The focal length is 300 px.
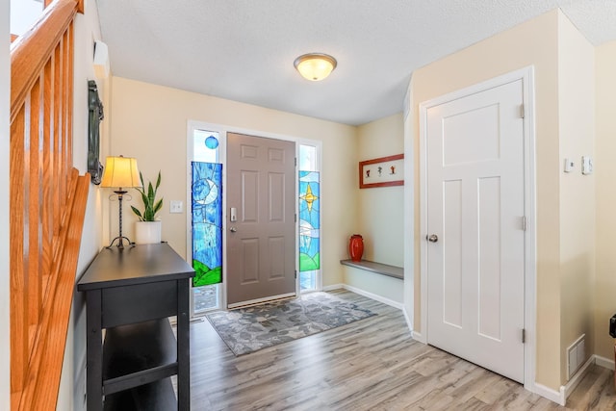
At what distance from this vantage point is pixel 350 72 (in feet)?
8.79

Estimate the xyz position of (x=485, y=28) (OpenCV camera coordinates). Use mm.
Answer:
(1173, -1170, 1999)

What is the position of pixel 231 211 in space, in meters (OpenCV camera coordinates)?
(-0.86, 0.06, 3.39)

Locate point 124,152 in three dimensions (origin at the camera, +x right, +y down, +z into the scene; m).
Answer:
(-1.71, -0.49, 2.82)

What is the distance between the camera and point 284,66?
2.58 m

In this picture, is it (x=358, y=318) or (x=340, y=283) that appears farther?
(x=340, y=283)

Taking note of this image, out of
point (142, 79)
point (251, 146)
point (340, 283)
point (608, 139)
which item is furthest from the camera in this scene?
point (340, 283)

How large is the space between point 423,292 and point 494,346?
0.62 m

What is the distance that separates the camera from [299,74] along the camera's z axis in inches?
107

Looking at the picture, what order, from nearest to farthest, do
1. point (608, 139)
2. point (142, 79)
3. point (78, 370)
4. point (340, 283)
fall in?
point (78, 370) < point (608, 139) < point (142, 79) < point (340, 283)

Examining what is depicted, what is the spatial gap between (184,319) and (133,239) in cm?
183

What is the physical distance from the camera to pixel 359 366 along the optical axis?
7.25 ft

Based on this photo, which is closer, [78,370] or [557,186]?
[78,370]

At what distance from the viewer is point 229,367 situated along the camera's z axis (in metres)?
2.19

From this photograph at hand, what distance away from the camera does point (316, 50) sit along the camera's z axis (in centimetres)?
230

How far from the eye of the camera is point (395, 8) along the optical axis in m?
1.82

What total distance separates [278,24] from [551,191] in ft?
6.56

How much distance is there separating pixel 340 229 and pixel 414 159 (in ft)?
6.03

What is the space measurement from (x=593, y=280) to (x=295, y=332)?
2.36 m

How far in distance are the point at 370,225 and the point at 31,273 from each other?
3.79 meters

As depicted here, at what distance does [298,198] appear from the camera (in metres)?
3.93

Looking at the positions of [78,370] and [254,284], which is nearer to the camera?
[78,370]

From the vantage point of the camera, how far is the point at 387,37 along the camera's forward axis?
212 centimetres
